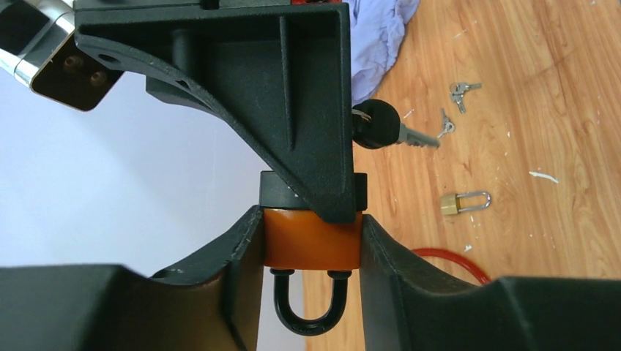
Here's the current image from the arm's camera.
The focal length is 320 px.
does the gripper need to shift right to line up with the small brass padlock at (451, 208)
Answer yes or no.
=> Yes
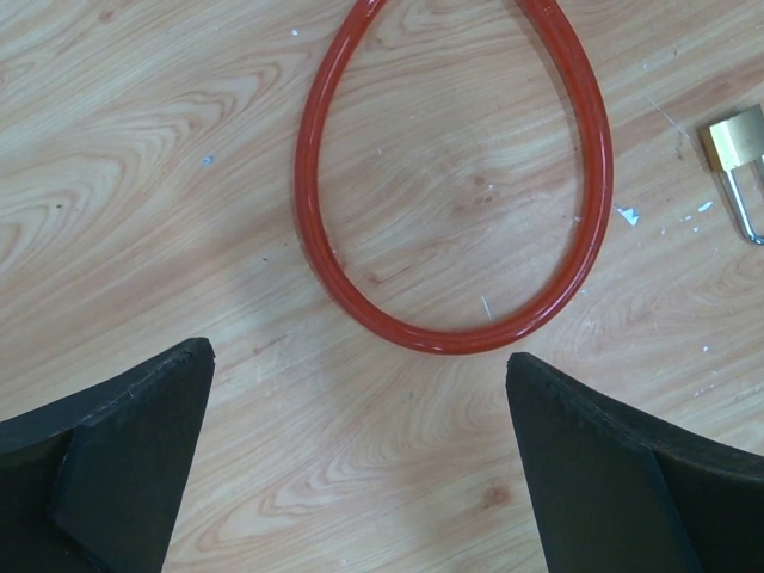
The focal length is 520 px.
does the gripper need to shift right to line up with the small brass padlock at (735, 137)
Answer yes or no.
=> Yes
